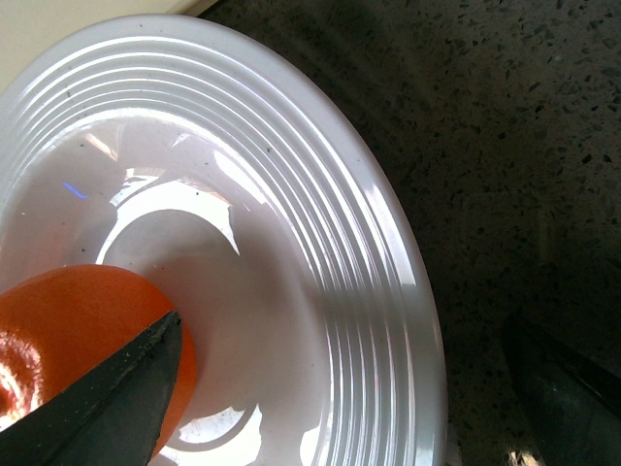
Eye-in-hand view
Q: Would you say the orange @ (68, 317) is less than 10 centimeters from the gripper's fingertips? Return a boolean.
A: True
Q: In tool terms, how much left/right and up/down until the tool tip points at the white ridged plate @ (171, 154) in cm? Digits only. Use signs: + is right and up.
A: [-5.7, +2.8]
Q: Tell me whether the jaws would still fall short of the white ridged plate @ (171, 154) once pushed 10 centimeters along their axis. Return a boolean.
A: False
